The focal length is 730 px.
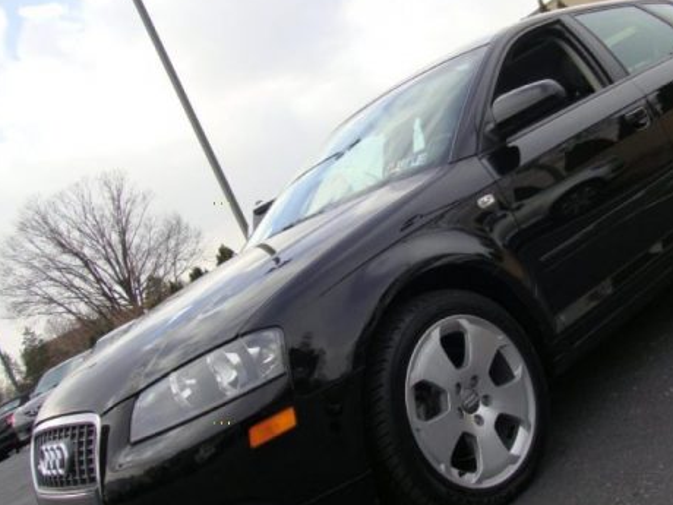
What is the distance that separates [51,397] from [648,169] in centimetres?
271

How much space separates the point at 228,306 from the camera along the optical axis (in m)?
2.41

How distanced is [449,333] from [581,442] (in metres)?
0.76

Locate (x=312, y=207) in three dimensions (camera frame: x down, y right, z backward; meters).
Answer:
(-0.22, -0.12, -3.58)

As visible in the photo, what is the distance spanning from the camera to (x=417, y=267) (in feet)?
8.09

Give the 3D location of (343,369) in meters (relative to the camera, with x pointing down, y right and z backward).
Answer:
(0.35, 0.02, -2.21)

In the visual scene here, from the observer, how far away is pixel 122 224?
130 feet

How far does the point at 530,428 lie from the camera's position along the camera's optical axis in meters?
2.57

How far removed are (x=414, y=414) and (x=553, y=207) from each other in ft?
3.67

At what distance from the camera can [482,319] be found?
256cm

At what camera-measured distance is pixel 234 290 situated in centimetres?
259

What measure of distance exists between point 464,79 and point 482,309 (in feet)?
3.76

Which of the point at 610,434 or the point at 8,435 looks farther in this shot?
the point at 8,435

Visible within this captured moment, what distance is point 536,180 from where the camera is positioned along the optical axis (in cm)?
291

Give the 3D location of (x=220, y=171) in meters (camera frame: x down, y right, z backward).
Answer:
(-1.25, -1.80, -11.58)

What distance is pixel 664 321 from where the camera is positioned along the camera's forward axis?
3.73m

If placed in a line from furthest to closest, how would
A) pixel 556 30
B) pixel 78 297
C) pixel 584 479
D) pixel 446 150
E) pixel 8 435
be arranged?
pixel 78 297
pixel 8 435
pixel 556 30
pixel 446 150
pixel 584 479

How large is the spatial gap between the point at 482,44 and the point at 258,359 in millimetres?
1987

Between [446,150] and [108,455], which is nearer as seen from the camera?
[108,455]

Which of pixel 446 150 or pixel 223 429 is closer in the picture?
pixel 223 429

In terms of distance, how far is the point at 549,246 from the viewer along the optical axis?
2838mm

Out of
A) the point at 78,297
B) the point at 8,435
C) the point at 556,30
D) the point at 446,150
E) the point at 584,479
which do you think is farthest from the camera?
the point at 78,297

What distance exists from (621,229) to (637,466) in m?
1.10
